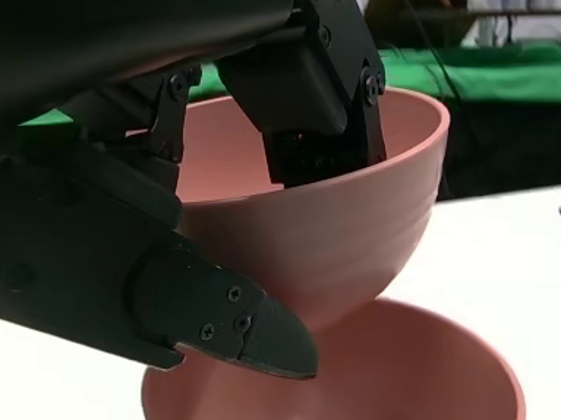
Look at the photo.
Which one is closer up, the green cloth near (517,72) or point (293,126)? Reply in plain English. Of point (293,126) and the green cloth near (517,72), the one nearer the lens is point (293,126).
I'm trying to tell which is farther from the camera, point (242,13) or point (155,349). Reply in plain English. Ranking point (242,13) and point (155,349) by depth, the farther comes out as point (155,349).
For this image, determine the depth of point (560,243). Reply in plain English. The distance from the camera to point (560,243) is 46.1 centimeters.
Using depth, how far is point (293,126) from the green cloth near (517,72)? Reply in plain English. The green cloth near (517,72) lies at a distance from point (293,126) of about 81.1 centimeters.
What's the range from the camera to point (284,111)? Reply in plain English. From the viewpoint of this photo, point (284,111) is 13.2 centimeters away.
